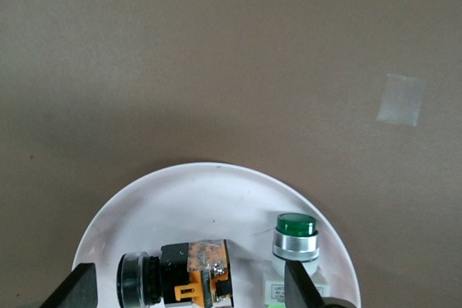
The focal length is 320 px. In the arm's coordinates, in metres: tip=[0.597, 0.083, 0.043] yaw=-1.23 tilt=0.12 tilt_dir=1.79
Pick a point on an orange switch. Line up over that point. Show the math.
Orange switch: at (193, 275)
Spot straight below the gripper: (205, 237)
Offset right in the picture: about -0.004 m
Offset up in the picture: about -0.014 m
Picture right, in the arm's axes = (cos(yaw), sin(yaw)) = (cos(-1.23), sin(-1.23)) = (0.334, -0.942)
Picture up, in the arm's axes = (-sin(yaw), cos(yaw)) = (0.942, 0.334)
Move = offset right * picture right + offset up * picture up = -0.004 * (0.334, -0.942) + (-0.014) * (0.942, 0.334) = (-0.015, -0.001) m
Goal = tip + move = (0.597, 0.083) + (-0.015, -0.001) = (0.582, 0.082) m
Distance to move = sqrt((-0.015)^2 + (-0.001)^2) = 0.015 m
Lined up to begin with (within 0.02 m)? 0.015 < 0.02, so yes
